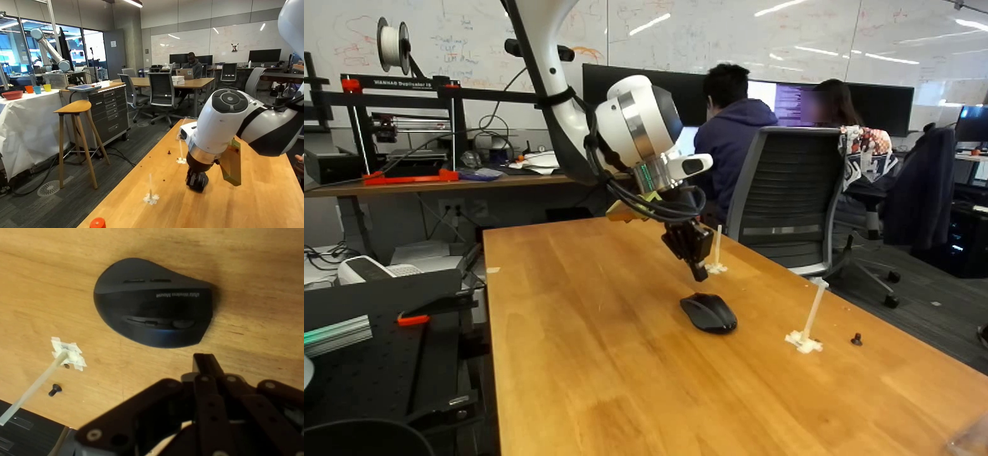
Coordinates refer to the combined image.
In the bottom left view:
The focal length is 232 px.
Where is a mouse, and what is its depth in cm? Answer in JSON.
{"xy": [153, 303], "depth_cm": 16.4}
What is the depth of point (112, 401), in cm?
31.8
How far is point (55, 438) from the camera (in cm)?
162.3
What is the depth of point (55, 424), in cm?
171.4
